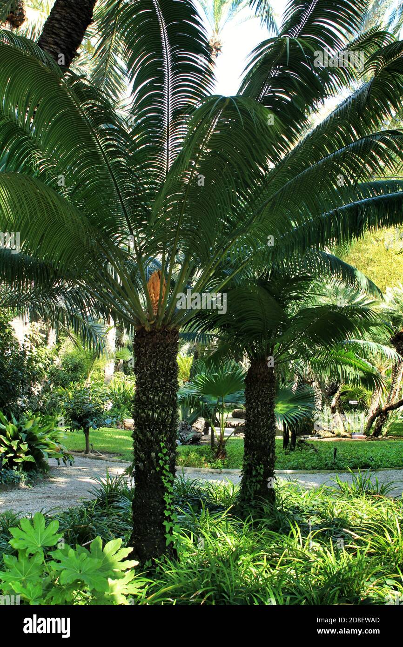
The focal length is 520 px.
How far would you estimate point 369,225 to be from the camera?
249 inches

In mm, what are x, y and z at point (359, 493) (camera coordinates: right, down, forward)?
(2254, 2427, 7430)

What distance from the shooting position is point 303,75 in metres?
5.14

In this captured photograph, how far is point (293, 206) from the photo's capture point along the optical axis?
531cm

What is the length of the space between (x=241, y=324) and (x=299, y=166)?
235cm

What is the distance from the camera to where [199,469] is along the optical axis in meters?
12.4

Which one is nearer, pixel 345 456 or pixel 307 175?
pixel 307 175

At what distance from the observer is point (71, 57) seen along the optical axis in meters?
6.49

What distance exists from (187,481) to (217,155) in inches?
213

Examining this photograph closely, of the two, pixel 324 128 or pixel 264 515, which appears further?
pixel 264 515

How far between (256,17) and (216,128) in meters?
19.8

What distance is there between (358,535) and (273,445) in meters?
1.83

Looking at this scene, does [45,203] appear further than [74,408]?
No

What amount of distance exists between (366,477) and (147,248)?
8.73 metres

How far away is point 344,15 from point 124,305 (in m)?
3.66

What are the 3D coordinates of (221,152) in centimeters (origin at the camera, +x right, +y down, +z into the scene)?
(17, -146, 445)

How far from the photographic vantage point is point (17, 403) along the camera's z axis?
11227 mm

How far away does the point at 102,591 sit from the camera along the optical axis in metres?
3.22

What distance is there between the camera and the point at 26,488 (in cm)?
905

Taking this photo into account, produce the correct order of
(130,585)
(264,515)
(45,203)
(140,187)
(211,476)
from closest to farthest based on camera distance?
(130,585), (45,203), (140,187), (264,515), (211,476)

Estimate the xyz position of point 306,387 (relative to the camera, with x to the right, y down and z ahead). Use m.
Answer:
(2.97, 1.82, 14.70)

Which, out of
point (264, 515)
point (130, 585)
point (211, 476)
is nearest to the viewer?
point (130, 585)

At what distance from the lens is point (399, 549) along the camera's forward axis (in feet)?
16.5
